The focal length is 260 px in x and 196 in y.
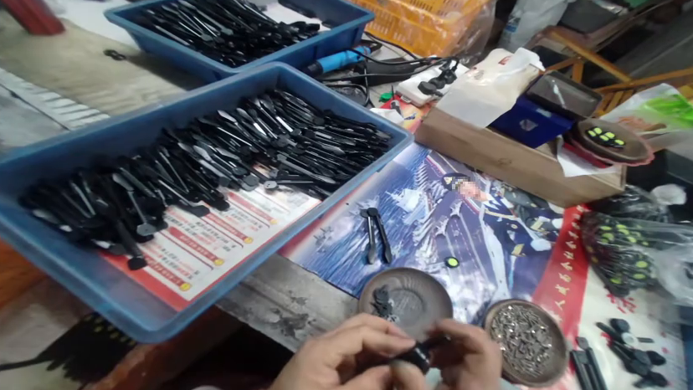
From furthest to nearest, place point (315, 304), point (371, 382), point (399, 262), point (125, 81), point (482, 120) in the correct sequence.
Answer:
point (125, 81)
point (482, 120)
point (399, 262)
point (315, 304)
point (371, 382)

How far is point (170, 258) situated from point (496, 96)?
1.620 ft

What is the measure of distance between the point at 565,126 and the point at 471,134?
122mm

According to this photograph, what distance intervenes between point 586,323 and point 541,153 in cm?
33.6

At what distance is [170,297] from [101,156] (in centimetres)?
24.4

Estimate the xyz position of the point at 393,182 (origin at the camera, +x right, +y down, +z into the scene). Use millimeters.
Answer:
(79, -26, 437)

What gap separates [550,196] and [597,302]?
0.750 feet

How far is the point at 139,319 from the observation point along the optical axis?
8.68 inches

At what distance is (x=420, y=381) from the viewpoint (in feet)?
0.572

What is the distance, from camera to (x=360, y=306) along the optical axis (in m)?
0.312

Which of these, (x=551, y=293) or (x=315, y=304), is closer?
(x=315, y=304)

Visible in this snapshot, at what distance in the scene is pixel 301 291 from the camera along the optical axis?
1.043 feet

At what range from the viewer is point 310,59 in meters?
0.533

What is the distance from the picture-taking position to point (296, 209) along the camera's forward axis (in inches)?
14.77

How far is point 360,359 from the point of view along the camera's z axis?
0.703ft

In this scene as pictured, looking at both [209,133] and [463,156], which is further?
[463,156]

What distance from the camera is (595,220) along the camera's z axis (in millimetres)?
445

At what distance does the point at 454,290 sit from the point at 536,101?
37.0 cm

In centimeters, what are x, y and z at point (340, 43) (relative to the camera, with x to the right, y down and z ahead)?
(-1.2, -43.9, 58.3)

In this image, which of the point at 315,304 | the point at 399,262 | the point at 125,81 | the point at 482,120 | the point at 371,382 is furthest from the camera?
the point at 125,81

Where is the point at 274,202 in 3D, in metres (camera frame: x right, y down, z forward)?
(-0.101, 0.015, 0.375)

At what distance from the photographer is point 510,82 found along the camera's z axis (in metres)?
0.349
